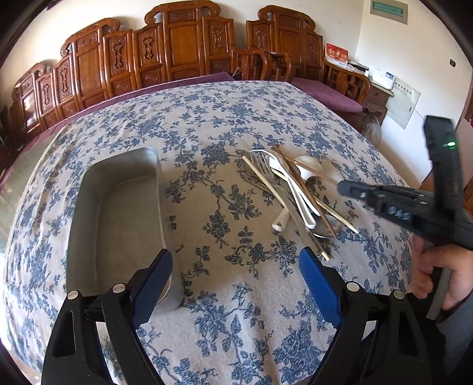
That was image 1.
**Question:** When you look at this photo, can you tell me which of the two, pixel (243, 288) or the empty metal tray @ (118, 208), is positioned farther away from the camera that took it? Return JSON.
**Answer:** {"estimate": "empty metal tray @ (118, 208)"}

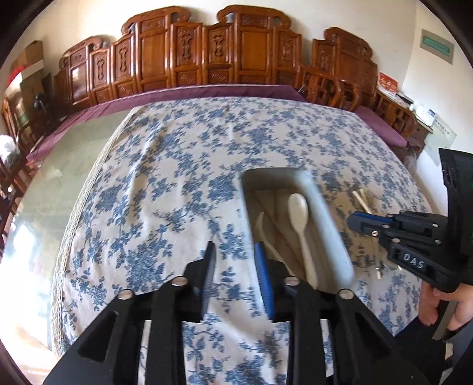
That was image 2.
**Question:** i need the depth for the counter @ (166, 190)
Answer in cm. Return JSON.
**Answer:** {"estimate_cm": 31.8}

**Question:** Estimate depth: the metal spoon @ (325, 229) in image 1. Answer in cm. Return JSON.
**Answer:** {"estimate_cm": 22.0}

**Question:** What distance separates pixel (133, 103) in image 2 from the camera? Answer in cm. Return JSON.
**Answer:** {"estimate_cm": 88.9}

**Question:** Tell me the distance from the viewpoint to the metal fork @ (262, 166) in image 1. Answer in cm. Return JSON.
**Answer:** {"estimate_cm": 28.8}

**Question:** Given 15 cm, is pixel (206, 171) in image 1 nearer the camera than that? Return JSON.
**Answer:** {"estimate": false}

